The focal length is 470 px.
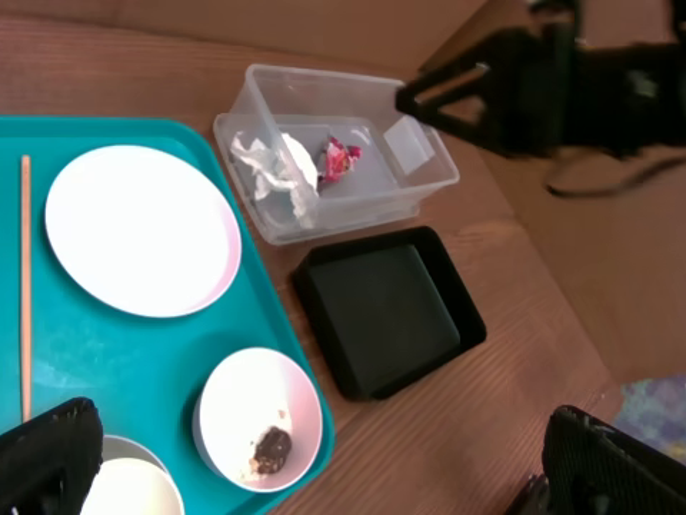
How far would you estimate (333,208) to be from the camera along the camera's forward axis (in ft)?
1.696

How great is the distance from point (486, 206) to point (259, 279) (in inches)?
23.64

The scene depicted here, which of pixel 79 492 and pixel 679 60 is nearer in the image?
pixel 79 492

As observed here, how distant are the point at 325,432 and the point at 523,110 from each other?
35.5cm

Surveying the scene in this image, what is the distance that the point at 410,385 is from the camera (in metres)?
0.593

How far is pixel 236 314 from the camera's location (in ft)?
1.576

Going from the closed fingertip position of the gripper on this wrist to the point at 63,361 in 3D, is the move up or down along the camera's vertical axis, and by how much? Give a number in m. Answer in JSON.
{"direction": "down", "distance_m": 0.049}

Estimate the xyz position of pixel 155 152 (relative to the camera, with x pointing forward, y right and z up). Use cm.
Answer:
(47.9, -19.8, 11.0)

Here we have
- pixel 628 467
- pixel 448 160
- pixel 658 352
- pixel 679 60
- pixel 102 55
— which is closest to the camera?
pixel 628 467

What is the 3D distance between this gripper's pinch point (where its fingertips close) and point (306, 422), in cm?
37.1

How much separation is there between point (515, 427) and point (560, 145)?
0.526 m

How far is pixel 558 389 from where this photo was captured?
802 mm

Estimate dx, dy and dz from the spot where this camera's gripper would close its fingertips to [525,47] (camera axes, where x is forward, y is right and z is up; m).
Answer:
(0.160, 0.104, 0.148)

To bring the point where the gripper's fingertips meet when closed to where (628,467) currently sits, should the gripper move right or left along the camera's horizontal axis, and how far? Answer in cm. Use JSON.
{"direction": "right", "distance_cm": 4.8}

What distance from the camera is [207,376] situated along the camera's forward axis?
43.1 centimetres

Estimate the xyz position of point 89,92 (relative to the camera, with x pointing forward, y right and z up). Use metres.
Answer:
(0.493, -0.277, 0.180)

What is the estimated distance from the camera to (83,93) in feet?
1.601

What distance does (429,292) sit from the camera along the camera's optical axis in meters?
0.698

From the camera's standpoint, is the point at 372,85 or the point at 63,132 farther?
the point at 372,85

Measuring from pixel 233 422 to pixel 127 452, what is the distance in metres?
0.107

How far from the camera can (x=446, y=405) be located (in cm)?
61.5

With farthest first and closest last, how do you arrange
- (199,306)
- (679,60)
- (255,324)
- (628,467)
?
(255,324) → (199,306) → (679,60) → (628,467)

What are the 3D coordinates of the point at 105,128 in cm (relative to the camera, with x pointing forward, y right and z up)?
(47.0, -24.7, 13.4)

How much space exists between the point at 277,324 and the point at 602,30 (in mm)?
795

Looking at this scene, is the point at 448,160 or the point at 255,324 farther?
the point at 448,160

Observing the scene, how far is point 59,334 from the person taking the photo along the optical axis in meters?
0.369

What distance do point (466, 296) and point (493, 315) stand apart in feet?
0.404
